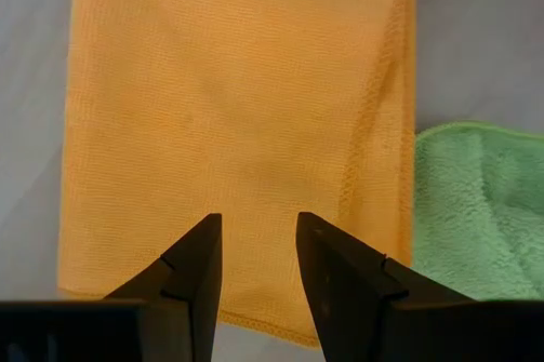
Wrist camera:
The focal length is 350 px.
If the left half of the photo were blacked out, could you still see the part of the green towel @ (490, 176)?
Yes
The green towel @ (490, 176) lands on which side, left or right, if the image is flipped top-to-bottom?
Right
